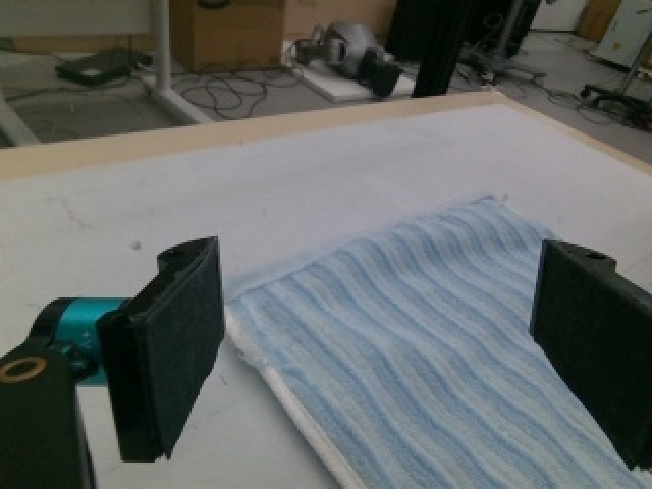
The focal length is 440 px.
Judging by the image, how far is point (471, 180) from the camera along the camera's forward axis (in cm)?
39.4

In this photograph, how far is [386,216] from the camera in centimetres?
31.8

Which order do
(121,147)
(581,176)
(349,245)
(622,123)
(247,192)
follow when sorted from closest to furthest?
(349,245), (247,192), (121,147), (581,176), (622,123)

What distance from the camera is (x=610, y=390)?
74mm

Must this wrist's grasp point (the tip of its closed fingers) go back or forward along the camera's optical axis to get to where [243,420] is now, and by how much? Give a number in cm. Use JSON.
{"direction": "forward", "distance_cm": 6.9}

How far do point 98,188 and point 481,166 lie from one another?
32.8 centimetres

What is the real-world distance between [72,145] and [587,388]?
369mm

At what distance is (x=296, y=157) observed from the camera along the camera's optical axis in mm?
367

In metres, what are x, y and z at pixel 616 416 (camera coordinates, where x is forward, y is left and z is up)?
(0.073, -0.049, -0.029)

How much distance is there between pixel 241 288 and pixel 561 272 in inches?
6.99

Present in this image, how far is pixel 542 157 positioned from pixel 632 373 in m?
0.453

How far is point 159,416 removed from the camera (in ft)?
0.227

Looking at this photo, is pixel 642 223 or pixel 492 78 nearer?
pixel 642 223

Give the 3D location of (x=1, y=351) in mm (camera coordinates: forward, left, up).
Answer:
(188, 137, -45)

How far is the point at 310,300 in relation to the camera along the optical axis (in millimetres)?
243

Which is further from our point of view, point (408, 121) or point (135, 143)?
point (408, 121)

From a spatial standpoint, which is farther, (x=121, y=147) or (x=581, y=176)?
(x=581, y=176)

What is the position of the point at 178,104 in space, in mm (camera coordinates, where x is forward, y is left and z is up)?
(1763, 586, 554)

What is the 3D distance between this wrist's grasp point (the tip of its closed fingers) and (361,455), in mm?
102

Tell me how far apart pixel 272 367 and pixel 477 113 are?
459 millimetres

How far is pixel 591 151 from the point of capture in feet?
1.683

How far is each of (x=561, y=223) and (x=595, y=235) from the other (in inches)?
1.15

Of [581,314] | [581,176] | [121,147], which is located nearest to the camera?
[581,314]

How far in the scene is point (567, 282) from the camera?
3.50 inches

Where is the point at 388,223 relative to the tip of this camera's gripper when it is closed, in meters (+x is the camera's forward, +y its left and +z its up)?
(0.198, -0.032, 0.023)

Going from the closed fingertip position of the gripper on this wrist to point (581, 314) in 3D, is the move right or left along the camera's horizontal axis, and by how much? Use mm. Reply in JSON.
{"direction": "right", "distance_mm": 37}

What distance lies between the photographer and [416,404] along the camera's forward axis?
202 millimetres
